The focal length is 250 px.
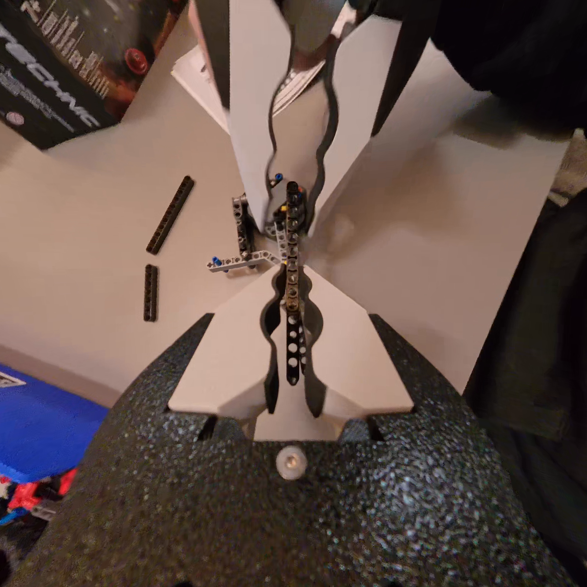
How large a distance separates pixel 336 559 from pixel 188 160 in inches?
12.17

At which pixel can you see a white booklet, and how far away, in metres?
(197,79), 0.275 metres

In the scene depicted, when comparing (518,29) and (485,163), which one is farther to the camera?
(485,163)

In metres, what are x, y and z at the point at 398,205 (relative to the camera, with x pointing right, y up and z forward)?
(0.101, 0.084, 0.236)

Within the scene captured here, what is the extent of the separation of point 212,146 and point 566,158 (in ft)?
4.427

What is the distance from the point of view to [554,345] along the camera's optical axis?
20.4 cm

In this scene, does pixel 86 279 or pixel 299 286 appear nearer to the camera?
pixel 299 286

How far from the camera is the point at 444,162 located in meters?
0.240

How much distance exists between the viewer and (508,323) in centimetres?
22.8

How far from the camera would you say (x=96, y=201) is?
25.7cm

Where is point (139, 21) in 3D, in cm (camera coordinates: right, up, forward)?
(-15.7, 27.8, 25.2)

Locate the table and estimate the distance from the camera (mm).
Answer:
(79,238), 252 mm

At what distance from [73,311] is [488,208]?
0.407m

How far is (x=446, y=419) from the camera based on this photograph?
0.062 meters

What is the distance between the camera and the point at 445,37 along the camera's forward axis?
18.2cm

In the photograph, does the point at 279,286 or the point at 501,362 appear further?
the point at 501,362

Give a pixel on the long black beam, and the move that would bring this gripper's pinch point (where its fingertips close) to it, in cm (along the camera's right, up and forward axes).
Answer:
(293, 349), offset (0.0, -4.7, -0.9)

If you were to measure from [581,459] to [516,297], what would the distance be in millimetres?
128

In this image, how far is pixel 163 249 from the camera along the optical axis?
9.62 inches

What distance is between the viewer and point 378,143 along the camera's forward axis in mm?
248

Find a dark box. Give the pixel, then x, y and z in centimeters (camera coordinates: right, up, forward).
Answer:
(47, 79), at (-21.6, 18.8, 21.6)
